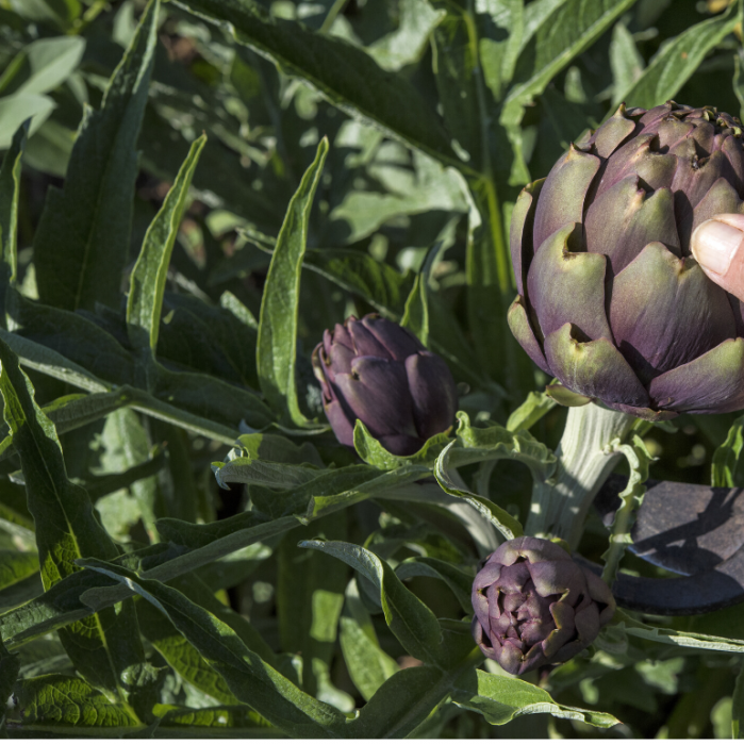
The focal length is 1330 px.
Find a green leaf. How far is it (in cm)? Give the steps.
Pixel: (286, 301)
Edge pixels: (280, 418), (323, 139)
Span in pixels = √((323 − 280)² + (418 − 139)²) = 282 px
True span ≈ 8.8 cm
Depth = focal length × true span ÷ span in pixels = 1330 × 8.8 ÷ 282 = 41.5 cm
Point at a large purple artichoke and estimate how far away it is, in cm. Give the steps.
Pixel: (646, 264)
Edge pixels: (629, 411), (670, 102)
Span in pixels = √((670 − 629)² + (411 − 102)²) = 312 px
True span ≈ 8.2 cm
Depth = focal length × true span ÷ span in pixels = 1330 × 8.2 ÷ 312 = 35.0 cm
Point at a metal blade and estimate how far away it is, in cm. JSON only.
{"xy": [688, 523], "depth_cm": 41.9}
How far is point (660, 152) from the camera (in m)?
0.351
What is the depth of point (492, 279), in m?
0.491
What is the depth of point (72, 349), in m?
0.415
